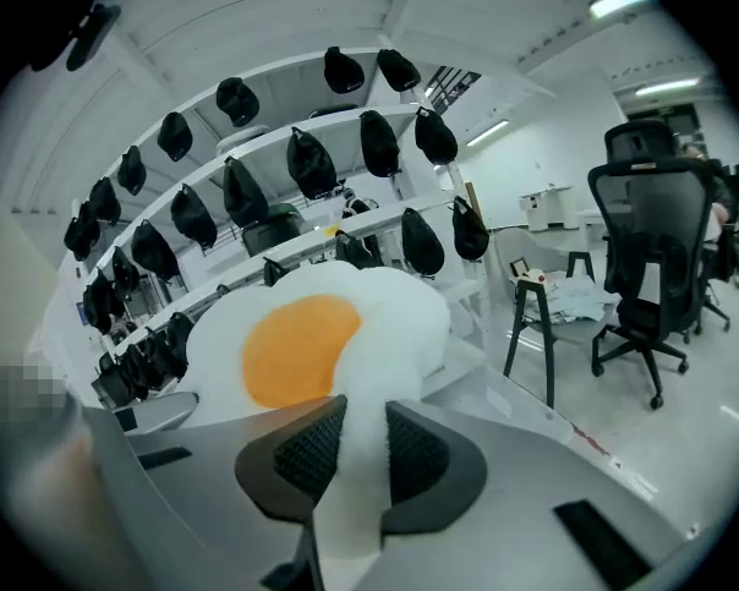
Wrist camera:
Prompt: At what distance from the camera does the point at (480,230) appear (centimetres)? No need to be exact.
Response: 69 cm

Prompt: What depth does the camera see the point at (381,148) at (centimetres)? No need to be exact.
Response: 53 cm

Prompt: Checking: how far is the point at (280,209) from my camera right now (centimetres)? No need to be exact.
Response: 75 cm

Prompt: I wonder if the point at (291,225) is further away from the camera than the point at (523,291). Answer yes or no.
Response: yes

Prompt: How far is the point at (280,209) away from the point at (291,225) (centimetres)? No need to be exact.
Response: 9 cm

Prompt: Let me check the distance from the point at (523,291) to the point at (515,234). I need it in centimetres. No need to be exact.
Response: 39 cm

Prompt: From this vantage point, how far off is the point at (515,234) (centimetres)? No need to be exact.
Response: 80 cm

